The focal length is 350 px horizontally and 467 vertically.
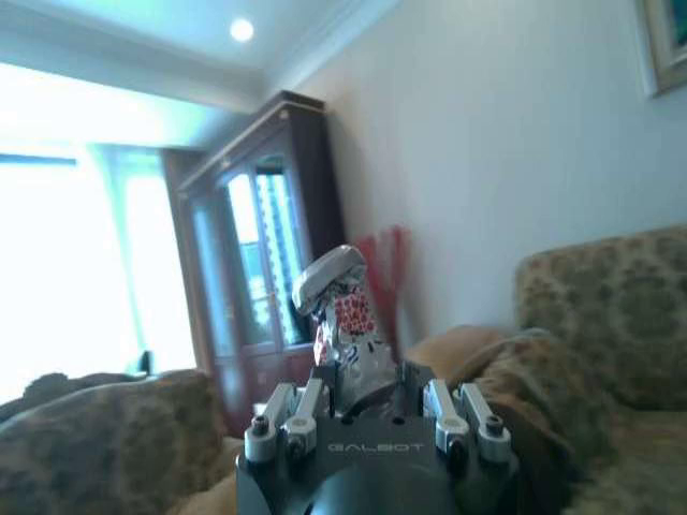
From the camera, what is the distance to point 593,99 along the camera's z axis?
167.5 centimetres

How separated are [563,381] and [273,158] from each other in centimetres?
201.8

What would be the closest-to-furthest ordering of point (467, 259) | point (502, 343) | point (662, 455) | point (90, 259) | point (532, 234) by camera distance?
point (662, 455) → point (502, 343) → point (532, 234) → point (467, 259) → point (90, 259)

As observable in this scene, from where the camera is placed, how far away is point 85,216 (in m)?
3.009

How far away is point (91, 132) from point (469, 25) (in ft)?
9.271

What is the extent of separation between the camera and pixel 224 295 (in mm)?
3085

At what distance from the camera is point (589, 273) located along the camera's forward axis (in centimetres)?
148.6

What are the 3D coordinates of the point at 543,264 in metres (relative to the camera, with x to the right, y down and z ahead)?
(0.902, 0.007, 1.601)

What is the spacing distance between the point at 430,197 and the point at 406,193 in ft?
0.580

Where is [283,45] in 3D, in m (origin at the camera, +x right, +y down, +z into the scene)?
(-0.512, -1.302, 2.785)

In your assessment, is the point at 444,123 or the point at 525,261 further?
the point at 444,123

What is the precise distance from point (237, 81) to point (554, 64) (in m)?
2.356

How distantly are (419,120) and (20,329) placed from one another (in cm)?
316.5

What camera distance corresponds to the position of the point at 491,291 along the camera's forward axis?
2.028 meters

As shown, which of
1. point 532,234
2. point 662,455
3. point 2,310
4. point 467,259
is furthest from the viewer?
point 2,310

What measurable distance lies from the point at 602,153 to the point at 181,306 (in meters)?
3.394

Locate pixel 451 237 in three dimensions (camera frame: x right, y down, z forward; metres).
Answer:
(0.640, -0.115, 2.158)

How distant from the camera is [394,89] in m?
2.321

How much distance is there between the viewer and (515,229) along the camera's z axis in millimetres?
1924

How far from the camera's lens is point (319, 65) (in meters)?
2.727

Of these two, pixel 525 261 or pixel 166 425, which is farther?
pixel 525 261

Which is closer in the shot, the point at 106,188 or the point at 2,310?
the point at 2,310

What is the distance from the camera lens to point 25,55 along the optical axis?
1968 millimetres
